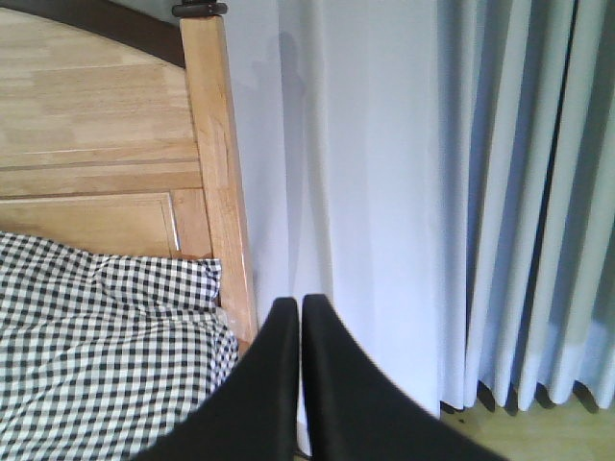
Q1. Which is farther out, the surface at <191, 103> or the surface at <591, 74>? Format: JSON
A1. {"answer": "surface at <591, 74>"}

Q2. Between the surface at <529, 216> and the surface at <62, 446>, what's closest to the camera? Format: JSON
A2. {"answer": "surface at <62, 446>"}

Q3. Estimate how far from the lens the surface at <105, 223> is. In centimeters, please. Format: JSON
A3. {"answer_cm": 91.4}

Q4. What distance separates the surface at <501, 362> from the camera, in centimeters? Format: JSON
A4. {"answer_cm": 121.5}

